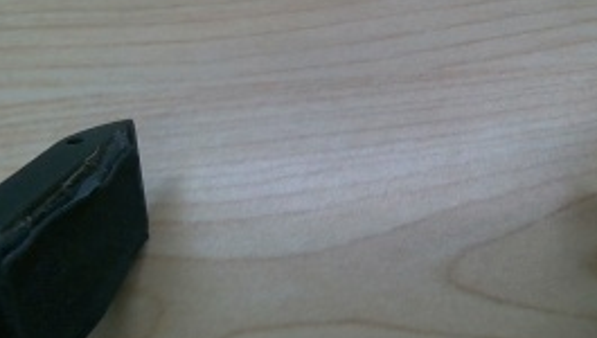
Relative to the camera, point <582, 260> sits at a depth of 9.6 cm.
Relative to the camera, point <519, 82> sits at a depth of 10.8 cm.
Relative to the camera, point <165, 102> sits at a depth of 11.3 cm.
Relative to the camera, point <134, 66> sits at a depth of 11.6 cm.
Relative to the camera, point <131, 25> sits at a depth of 12.0 cm.
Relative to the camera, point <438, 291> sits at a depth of 9.6 cm.
